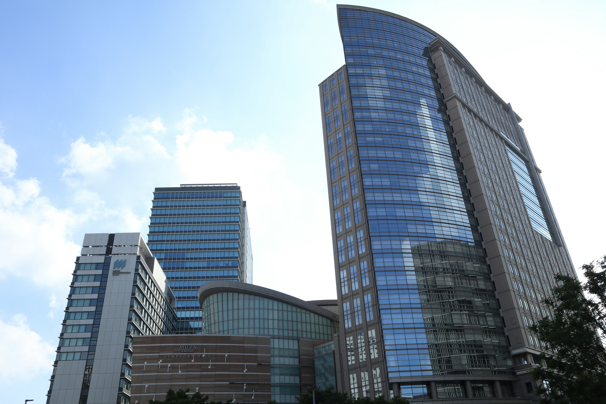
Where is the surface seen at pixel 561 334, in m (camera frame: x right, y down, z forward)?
(24.37, 12.52, 44.38)

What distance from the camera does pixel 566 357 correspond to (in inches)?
1768

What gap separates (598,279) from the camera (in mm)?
44000

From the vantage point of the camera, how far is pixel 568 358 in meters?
45.2

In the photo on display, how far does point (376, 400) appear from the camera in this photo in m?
64.9

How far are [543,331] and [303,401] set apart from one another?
3585 cm

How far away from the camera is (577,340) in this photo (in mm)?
43719

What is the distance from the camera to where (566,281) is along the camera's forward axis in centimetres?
4794

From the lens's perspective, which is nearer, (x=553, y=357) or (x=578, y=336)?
(x=578, y=336)

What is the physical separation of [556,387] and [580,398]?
3.18 m

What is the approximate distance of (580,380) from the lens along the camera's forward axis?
137 ft

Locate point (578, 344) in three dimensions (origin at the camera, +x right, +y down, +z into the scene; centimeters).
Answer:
(2572, 1334, 4400)

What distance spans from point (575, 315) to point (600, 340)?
319cm

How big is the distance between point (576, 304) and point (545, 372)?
738 centimetres

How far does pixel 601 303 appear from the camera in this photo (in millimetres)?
44625

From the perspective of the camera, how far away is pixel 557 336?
44.4 meters

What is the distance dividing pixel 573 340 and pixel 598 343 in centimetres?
314

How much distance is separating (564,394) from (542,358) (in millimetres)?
6054

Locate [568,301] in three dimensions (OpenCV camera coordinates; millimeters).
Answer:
(26042, 9801, 46281)
